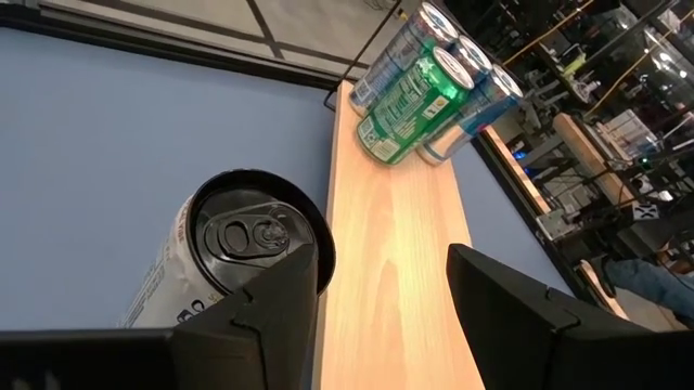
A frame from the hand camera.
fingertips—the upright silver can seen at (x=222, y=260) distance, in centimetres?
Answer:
4.9 cm
